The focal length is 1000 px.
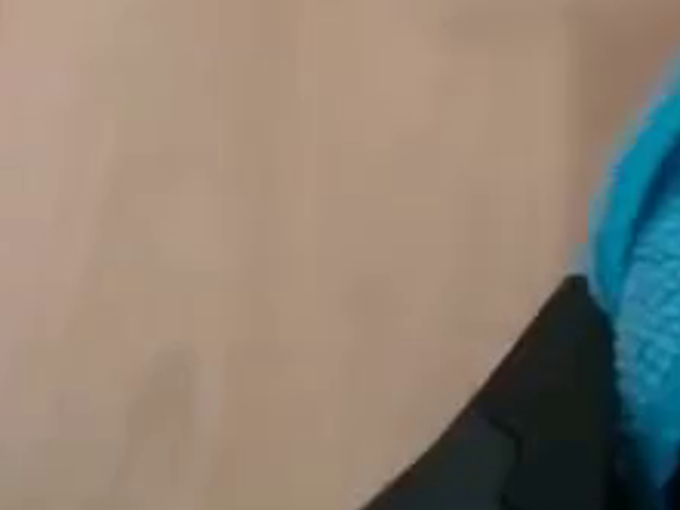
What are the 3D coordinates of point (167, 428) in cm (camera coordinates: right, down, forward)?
(-2.2, 2.3, 14.4)

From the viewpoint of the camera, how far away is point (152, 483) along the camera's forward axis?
0.142 m

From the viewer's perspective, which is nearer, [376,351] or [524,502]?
[524,502]

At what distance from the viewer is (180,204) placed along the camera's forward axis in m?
0.154

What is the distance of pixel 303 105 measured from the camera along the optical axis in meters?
0.156

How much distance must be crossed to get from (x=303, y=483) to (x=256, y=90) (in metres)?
0.060

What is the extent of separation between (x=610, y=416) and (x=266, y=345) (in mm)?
80

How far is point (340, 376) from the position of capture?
142mm

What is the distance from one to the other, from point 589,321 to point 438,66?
76 mm

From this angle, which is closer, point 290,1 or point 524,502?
point 524,502

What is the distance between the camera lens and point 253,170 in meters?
0.154

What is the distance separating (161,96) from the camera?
16.0cm

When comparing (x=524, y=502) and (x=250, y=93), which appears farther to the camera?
(x=250, y=93)

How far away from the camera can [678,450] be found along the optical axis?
7.4 cm

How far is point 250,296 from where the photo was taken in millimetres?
148

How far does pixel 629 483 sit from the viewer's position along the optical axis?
7.8cm

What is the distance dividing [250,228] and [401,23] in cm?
4.0

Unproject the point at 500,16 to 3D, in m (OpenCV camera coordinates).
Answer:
(0.026, -0.038, 0.155)

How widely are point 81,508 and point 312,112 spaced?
6.3 centimetres

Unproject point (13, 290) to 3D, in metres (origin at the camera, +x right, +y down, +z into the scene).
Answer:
(-0.045, 0.004, 0.154)

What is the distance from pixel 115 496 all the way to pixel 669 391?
0.290 feet
